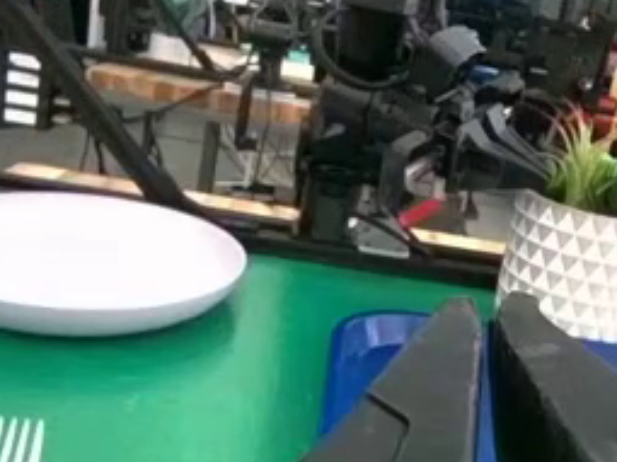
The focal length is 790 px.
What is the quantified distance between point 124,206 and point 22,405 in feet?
0.975

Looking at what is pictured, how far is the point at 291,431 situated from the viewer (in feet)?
1.516

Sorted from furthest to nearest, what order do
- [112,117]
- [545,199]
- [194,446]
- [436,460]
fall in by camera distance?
[112,117] > [545,199] > [194,446] > [436,460]

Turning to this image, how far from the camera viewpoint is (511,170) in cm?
60.6

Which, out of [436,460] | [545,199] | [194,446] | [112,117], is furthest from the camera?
[112,117]

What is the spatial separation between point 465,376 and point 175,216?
65.9 centimetres

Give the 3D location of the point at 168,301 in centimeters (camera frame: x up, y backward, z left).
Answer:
(-4.7, -54.9, 9.1)

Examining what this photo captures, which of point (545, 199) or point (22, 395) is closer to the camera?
point (22, 395)

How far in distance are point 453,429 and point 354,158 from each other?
2.221 ft

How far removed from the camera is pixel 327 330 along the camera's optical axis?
1.981 ft

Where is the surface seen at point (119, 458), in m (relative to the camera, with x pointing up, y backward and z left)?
(-0.115, -0.419, 0.093)

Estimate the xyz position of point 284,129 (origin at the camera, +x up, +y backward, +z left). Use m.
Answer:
(0.219, -1.711, 0.046)

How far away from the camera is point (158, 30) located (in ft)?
7.082

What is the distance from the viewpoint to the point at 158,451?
43.0 centimetres

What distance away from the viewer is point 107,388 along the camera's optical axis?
0.484 metres

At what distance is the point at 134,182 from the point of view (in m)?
0.770

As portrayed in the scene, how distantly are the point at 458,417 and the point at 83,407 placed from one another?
0.422m

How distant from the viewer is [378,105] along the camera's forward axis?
2.120 feet

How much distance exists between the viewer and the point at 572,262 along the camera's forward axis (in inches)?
23.64

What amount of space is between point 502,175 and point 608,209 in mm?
93

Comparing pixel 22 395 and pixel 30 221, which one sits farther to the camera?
pixel 30 221

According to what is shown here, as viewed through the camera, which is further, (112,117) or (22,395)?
(112,117)

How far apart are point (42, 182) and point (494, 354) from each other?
786 mm
